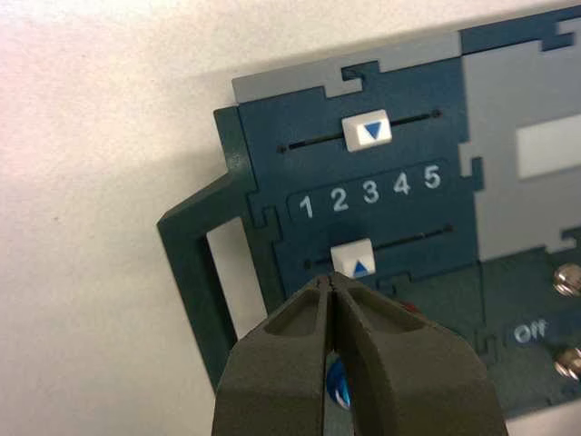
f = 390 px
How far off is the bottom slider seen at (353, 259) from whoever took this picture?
Estimated at 17.6 cm.
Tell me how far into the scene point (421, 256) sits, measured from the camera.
Somewhere near 18.9 cm.
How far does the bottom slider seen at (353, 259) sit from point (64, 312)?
Approximately 20.8 cm.
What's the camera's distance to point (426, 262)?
Roughly 19.1 cm from the viewpoint.
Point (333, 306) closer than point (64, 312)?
Yes.
